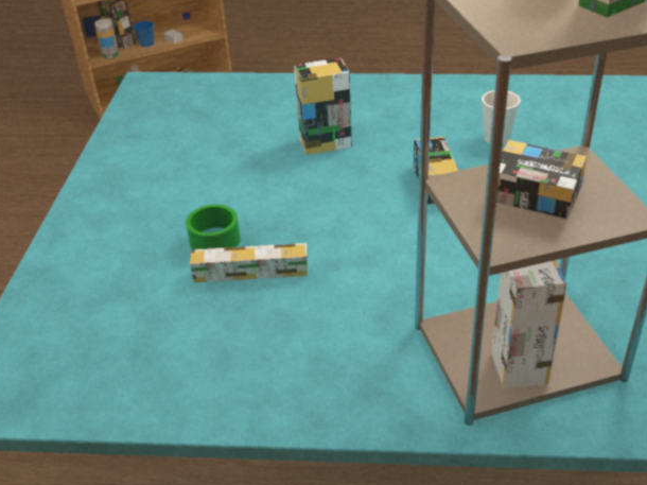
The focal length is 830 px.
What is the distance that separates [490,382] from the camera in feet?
3.969

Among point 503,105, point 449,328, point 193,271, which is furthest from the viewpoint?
point 193,271

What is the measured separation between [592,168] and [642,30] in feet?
1.031

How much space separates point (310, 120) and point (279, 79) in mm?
349

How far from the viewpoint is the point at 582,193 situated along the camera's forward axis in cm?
109.9

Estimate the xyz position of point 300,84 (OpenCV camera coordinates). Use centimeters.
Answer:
(-4.4, -30.7, 163.1)

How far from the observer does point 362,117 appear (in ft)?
6.026

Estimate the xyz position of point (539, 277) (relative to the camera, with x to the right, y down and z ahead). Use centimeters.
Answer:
(28.4, 4.6, 108.8)

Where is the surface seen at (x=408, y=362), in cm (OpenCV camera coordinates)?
(13.0, 18.3, 126.9)

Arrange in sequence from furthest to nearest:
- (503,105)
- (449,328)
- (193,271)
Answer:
(193,271), (449,328), (503,105)

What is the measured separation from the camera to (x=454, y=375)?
1225mm

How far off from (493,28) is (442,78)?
1.103m

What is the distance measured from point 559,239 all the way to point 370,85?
1004 millimetres

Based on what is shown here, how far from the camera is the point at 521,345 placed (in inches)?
45.00

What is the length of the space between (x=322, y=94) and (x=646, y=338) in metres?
0.765

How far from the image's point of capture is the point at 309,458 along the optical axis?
1.168 meters

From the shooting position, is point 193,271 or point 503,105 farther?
point 193,271

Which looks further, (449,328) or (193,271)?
(193,271)

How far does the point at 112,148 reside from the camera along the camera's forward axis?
1.784m

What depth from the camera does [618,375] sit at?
121.0 cm

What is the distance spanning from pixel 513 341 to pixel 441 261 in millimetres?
332

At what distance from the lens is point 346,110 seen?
1686mm
